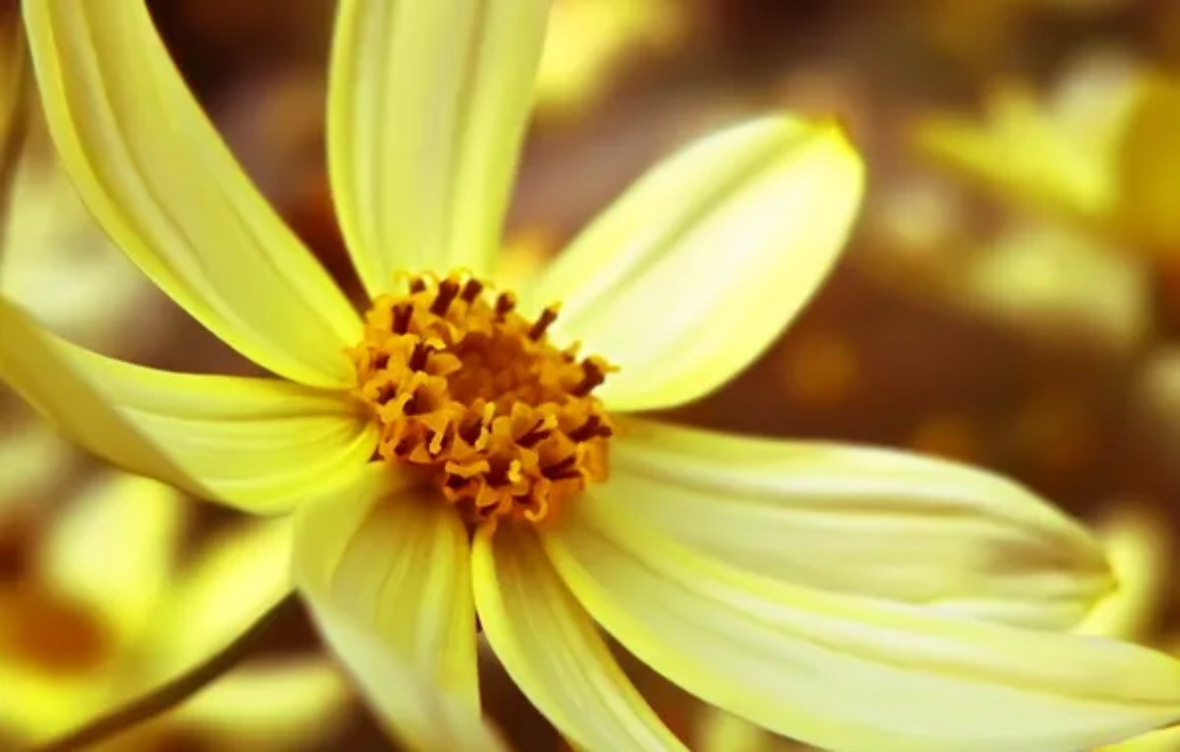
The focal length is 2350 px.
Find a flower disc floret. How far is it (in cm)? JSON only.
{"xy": [482, 398], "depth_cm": 8.2}
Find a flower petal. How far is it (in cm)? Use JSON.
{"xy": [858, 523], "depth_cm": 8.9}
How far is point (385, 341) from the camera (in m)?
0.08
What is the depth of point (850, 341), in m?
0.12
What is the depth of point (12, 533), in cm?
9.3
